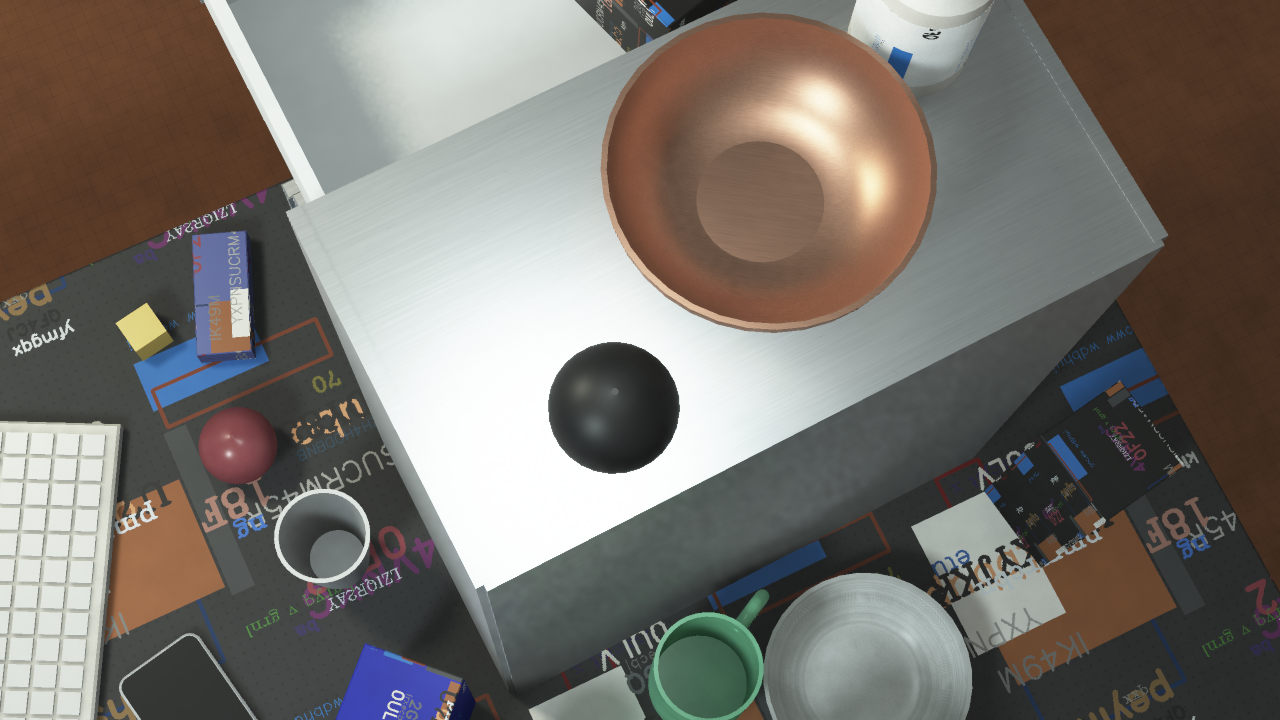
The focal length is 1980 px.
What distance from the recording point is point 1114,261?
39.72 inches

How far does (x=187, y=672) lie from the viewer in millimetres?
1435

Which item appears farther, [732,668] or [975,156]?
[732,668]

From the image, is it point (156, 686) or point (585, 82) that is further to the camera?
point (156, 686)

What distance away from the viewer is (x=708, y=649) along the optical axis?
1.455 meters

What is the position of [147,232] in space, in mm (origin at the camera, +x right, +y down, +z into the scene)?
(-565, -146, 2267)

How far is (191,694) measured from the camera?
1431 millimetres

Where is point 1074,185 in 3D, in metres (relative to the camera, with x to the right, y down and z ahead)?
(0.224, -0.090, 1.019)

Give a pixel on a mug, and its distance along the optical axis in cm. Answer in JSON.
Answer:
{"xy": [708, 666], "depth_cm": 145.2}

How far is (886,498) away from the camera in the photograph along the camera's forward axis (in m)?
1.462

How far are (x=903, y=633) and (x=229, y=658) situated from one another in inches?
19.51

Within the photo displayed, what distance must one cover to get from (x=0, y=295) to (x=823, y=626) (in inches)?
47.04

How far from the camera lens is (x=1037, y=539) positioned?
1.450 m

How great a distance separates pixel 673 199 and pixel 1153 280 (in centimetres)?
140.9

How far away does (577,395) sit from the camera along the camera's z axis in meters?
0.921

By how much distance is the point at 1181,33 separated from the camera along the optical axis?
2.373 m

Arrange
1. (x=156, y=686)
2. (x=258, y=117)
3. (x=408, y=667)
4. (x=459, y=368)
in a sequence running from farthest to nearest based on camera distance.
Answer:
(x=258, y=117)
(x=156, y=686)
(x=408, y=667)
(x=459, y=368)

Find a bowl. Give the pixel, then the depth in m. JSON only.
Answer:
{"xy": [768, 172], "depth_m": 1.011}

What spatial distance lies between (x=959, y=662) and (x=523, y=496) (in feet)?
1.870
